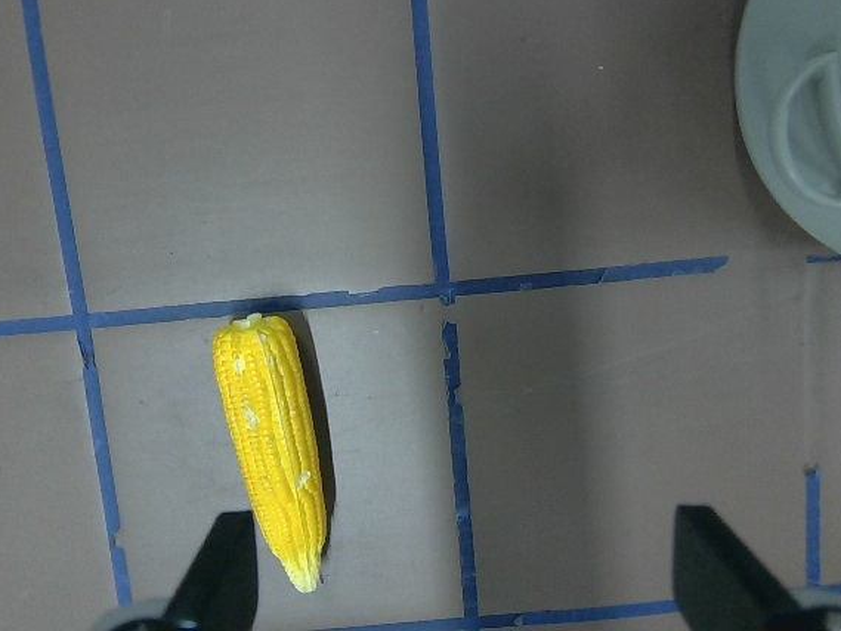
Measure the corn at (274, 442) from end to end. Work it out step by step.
Real size ~ 18.6 cm
Endpoints: (246, 317), (308, 591)
Apparent size = sqrt((308 - 246)**2 + (591 - 317)**2) = 281 px
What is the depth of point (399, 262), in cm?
44.7
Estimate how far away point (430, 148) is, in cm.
43.6
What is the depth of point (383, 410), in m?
0.462
